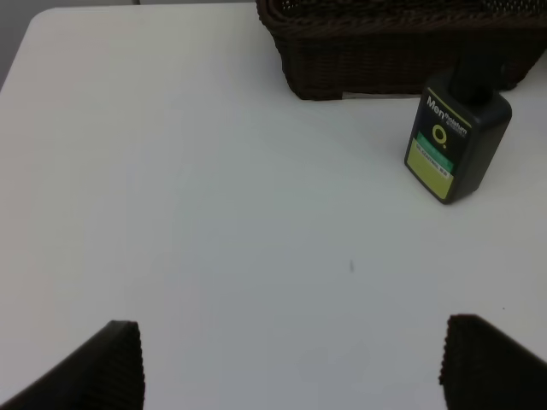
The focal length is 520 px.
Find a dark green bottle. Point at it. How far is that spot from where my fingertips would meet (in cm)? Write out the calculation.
Where the fingertips would meet: at (292, 334), depth ≈ 12.4 cm
Dark green bottle: at (464, 115), depth ≈ 36.5 cm
Ahead = object depth − fingertip depth = 36.5 − 12.4 = 24.1 cm
Right of the fingertips ≈ 12.7 cm
Down from the fingertips ≈ -9.5 cm
Straight-line distance = √(ahead² + right² + down²) = √(24.1² + 12.7² + (-9.5)²) = 28.9 cm
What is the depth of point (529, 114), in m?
0.51
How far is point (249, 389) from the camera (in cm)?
34.3
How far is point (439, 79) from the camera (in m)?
0.38
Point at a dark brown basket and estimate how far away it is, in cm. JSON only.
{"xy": [338, 46], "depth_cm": 45.8}
